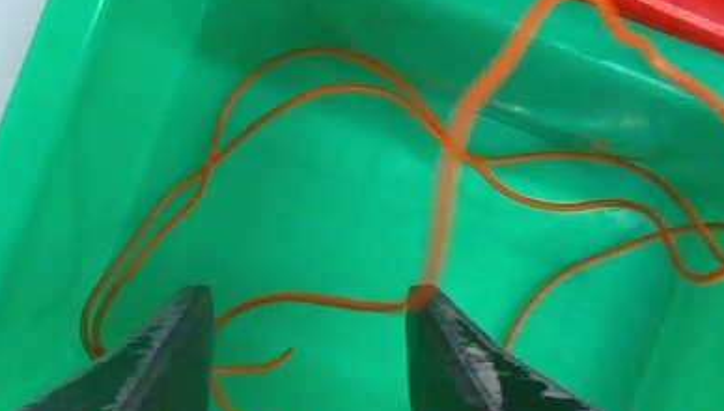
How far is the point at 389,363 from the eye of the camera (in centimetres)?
21.2

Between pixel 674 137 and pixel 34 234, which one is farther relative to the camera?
pixel 674 137

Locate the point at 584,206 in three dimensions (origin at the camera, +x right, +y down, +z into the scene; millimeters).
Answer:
(58, 0, 215)

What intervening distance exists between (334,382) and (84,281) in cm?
7.2

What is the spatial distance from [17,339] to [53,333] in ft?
0.053

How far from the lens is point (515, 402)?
92mm

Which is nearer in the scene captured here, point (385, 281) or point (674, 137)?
point (674, 137)

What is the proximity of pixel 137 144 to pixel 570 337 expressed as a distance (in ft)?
0.399

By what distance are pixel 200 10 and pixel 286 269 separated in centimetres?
6.9

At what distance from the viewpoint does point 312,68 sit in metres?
0.209

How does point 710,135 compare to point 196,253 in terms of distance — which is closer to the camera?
point 710,135

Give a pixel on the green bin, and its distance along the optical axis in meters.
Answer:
(55, 152), 0.132 meters

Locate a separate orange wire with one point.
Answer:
(448,152)

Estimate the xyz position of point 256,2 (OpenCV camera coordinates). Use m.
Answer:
(-0.023, -0.044, 0.174)

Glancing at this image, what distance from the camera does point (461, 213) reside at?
8.40 inches

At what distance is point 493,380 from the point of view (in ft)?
0.325

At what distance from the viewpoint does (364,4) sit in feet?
0.495

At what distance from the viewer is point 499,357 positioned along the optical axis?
0.108m

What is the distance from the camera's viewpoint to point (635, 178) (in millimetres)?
214
